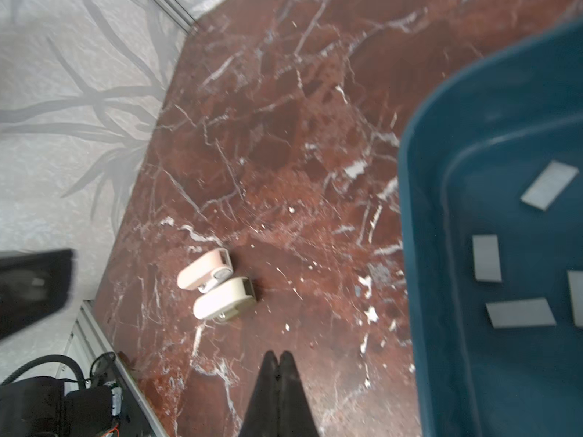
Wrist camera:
- Where, right or left, would the staples be in a left-right mirrored copy of the picture?
1: right
2: left
- 2
- Which direction, right or left, do you sweep the staples to get it farther from the gripper, as the camera sees it?
1: right
2: left
- 1
